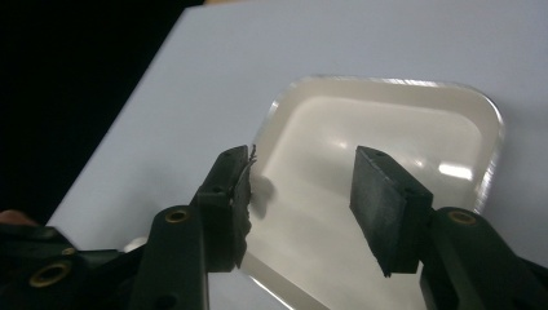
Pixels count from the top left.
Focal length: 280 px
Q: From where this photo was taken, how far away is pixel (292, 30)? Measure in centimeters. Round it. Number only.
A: 29
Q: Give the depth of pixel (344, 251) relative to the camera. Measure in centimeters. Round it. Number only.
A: 17
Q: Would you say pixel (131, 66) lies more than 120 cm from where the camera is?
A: no
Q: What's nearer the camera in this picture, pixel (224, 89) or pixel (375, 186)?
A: pixel (375, 186)
